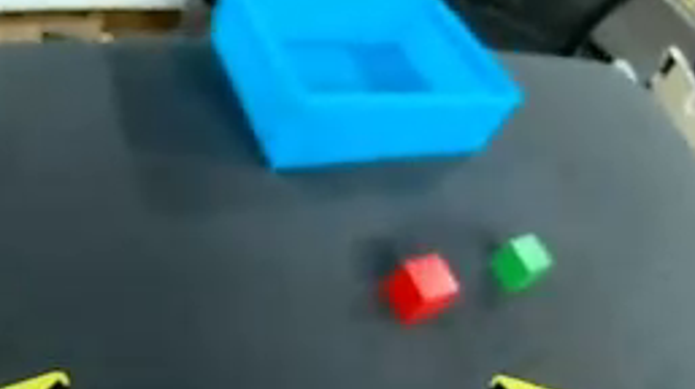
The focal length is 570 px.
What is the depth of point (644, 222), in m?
0.54
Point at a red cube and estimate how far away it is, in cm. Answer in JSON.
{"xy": [420, 290], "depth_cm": 33.7}
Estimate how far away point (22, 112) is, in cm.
36.1
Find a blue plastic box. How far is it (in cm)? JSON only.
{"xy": [352, 68], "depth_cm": 52.7}
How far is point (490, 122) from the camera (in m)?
0.47
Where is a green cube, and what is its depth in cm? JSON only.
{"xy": [520, 263], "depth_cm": 38.8}
